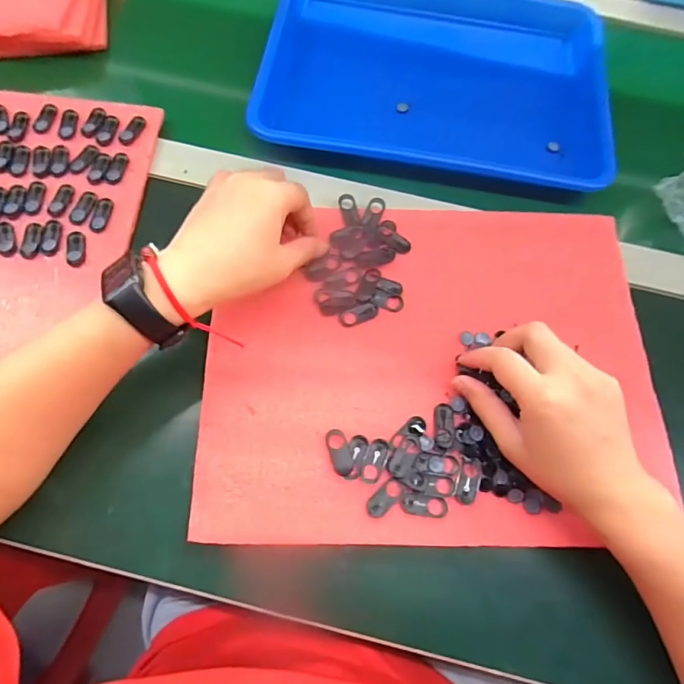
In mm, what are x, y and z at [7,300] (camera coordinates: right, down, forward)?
(-259, -32, 343)

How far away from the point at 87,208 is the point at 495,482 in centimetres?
38.6

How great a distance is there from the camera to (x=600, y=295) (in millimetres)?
373

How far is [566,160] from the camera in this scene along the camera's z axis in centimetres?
43.1

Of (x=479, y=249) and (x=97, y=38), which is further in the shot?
(x=97, y=38)

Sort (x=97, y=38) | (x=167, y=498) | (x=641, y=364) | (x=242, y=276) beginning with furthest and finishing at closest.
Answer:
(x=97, y=38)
(x=641, y=364)
(x=167, y=498)
(x=242, y=276)

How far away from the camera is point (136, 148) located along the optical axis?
15.52 inches

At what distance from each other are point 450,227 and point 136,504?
32.3 cm

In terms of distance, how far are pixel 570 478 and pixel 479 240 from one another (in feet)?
0.658

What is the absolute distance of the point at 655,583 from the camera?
26.9 centimetres

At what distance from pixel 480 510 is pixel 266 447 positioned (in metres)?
0.154

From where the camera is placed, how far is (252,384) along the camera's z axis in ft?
1.079

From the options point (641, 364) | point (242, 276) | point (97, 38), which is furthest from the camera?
point (97, 38)

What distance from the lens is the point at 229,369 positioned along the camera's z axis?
33.1 centimetres

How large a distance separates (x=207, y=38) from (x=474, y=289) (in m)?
0.744

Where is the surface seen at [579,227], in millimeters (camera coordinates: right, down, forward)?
(206, -100, 394)

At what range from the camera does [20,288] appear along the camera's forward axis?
1.140 feet

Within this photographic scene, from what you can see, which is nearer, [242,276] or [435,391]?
[242,276]

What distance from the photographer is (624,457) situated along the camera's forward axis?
0.922 ft

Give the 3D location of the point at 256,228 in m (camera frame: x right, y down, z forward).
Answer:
(-0.053, -0.071, 0.279)

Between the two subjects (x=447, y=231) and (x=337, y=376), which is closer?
(x=337, y=376)

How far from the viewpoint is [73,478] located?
0.304 m

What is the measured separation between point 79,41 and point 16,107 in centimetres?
9.8
